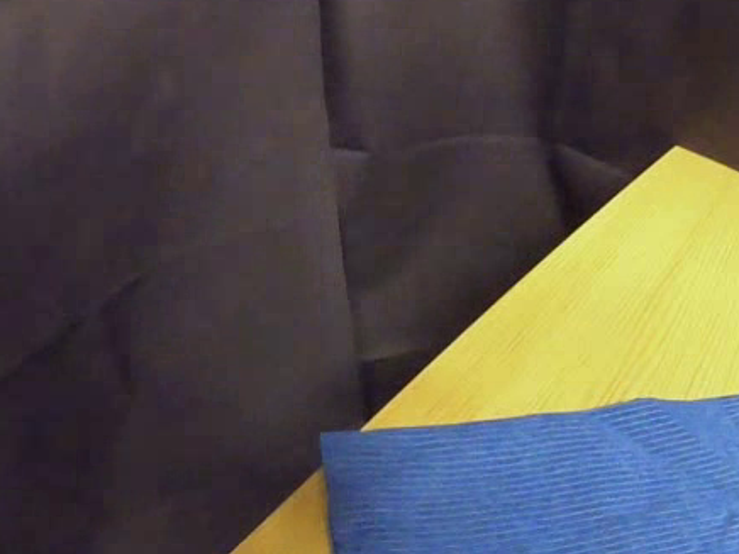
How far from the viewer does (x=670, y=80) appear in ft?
1.48

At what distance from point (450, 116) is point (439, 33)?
0.10 m

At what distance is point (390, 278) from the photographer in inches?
23.71

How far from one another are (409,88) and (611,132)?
0.720 ft

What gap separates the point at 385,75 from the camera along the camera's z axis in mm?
481

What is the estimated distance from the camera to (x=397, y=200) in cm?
56.1

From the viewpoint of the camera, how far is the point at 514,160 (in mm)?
582

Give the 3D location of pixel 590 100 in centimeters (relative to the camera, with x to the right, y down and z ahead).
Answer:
(22.0, -22.7, 52.2)

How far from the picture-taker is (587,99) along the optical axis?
1.716 feet

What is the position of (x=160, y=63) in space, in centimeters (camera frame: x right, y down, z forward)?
(-16.3, -19.5, 37.0)

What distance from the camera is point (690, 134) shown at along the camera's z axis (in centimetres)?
47.2

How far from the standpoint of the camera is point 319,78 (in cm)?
45.4

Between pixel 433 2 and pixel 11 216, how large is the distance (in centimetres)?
40.1

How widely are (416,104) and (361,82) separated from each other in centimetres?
6.1
